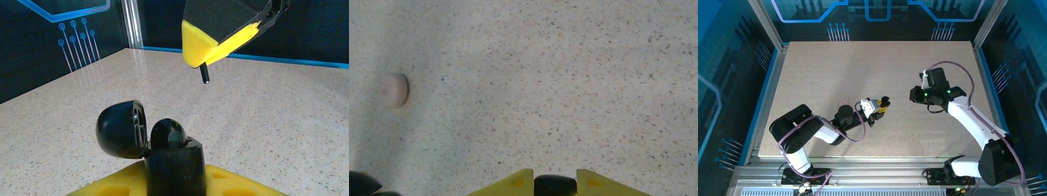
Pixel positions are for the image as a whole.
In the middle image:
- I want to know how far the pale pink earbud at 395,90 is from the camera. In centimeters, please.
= 33.7
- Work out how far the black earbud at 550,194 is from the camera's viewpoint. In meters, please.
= 0.083
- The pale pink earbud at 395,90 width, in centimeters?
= 4.5
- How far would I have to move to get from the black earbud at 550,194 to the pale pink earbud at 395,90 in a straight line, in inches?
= 13.2
